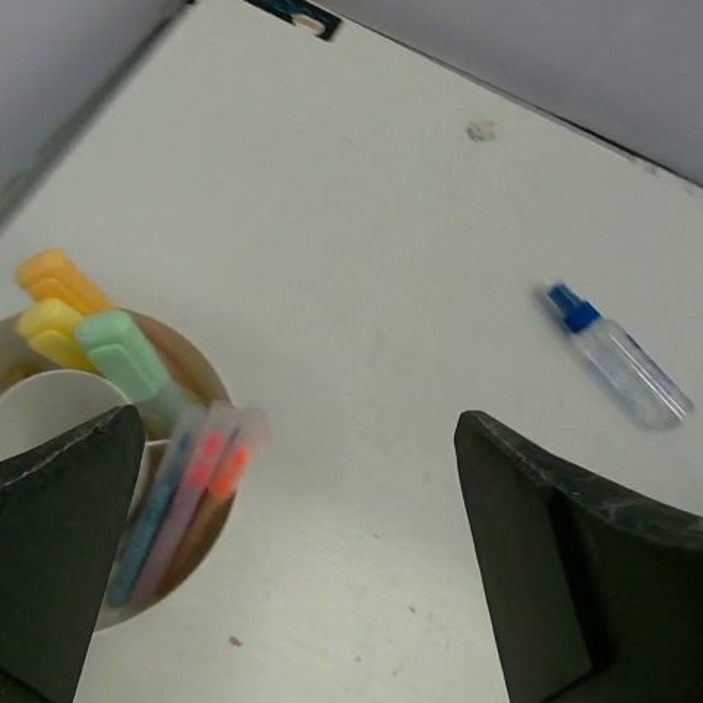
How far must the jaws travel forward to reach the level of the bottle?
a: 92 millimeters b: 164 millimeters

b: 164 millimeters

Hey, is the blue cap within 200 millimeters of your fingertips right now?
a: No b: Yes

a: No

left or right of the gripper, the bottle?
a: right b: left

a: right

